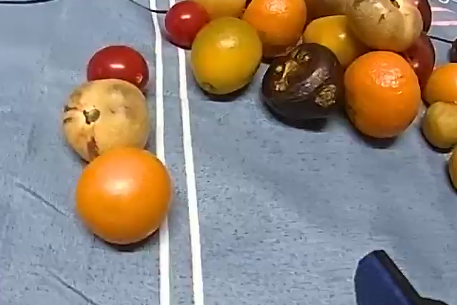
> Which sits closer to the frame's right border: the orange at pixel x=382, y=89 or the yellow fruit at pixel x=228, y=47? Format: JSON
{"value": "the orange"}
> For a person facing the camera, which one is on their right, the yellow fruit at pixel x=228, y=47 or the orange at pixel x=382, y=89? Format: JSON
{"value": "the yellow fruit"}
